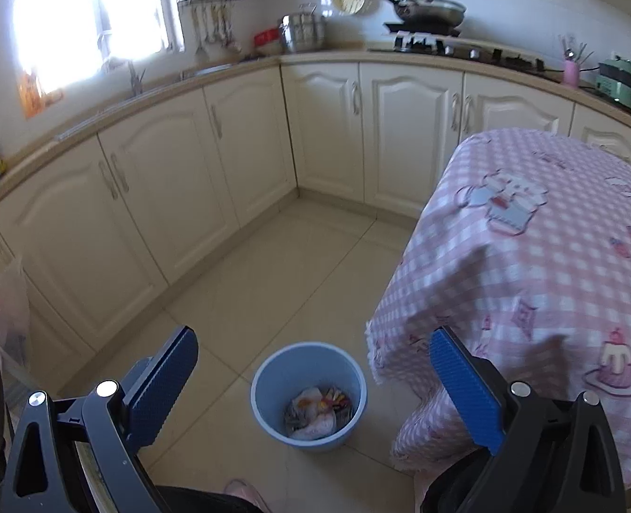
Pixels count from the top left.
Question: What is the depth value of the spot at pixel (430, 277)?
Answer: about 0.289 m

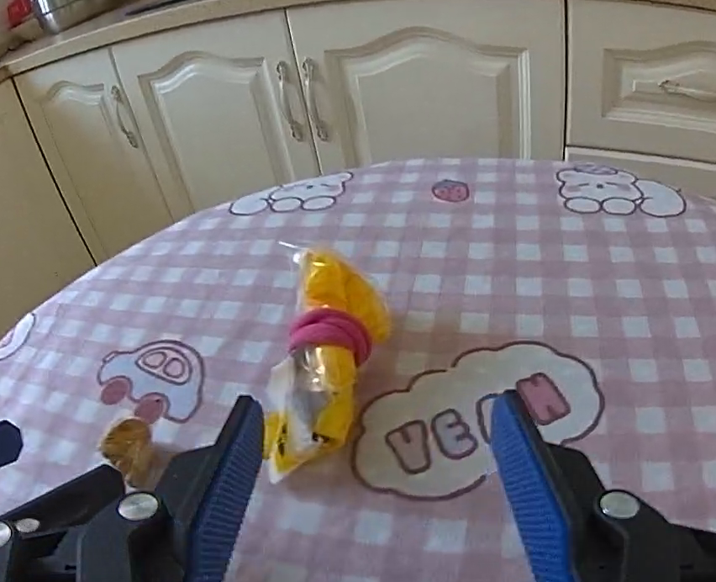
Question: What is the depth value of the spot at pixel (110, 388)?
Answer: about 0.225 m

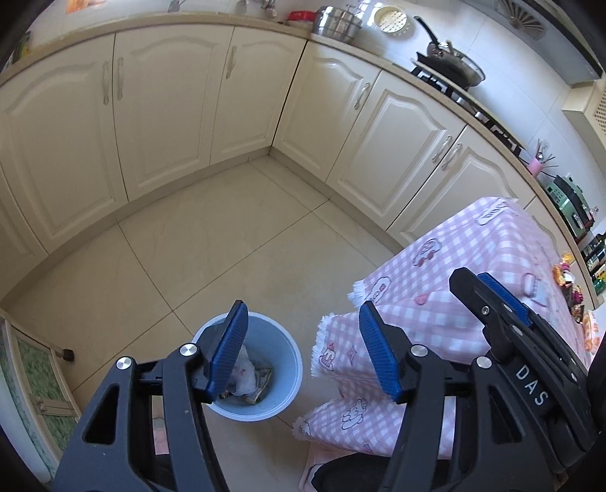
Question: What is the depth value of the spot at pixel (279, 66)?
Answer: about 0.825 m

